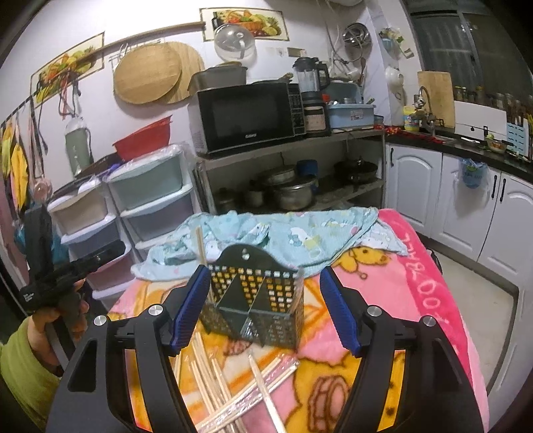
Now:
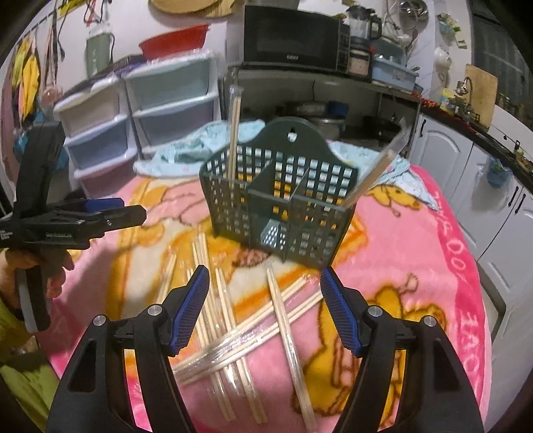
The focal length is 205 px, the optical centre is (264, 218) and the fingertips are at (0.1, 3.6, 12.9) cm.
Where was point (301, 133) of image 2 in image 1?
[251, 253]
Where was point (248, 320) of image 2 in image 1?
[240, 393]
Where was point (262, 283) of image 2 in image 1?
[247, 366]
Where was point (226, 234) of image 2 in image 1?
[215, 331]
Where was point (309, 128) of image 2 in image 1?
[256, 248]
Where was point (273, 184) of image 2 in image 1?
[243, 289]
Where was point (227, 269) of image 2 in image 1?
[220, 359]
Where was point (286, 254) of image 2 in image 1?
[263, 341]
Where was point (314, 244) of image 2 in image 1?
[279, 334]
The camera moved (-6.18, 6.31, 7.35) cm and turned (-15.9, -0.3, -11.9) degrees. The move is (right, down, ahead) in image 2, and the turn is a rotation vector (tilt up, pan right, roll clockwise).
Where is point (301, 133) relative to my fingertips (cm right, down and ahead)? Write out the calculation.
In image 1: (251, 253)
Lens distortion: too large to triangulate
Depth ≈ 22.4 cm
Right of the camera ≈ 4.3 cm
Down from the camera ≈ -10.0 cm
From the fingertips = (right, down, depth) - fingertips = (4.3, -10.0, 22.4) - (0.1, 3.6, 12.9) = (4.2, -13.6, 9.5) cm
Would the fingertips close on that exact spot? no
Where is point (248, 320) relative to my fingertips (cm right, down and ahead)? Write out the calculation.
In image 1: (240, 393)
Lens distortion: too large to triangulate
Depth ≈ 19.6 cm
Right of the camera ≈ -1.7 cm
Down from the camera ≈ 10.7 cm
From the fingertips = (right, down, depth) - fingertips = (-1.7, 10.7, 19.6) - (0.1, 3.6, 12.9) = (-1.8, 7.1, 6.7) cm
Would the fingertips close on that exact spot? no
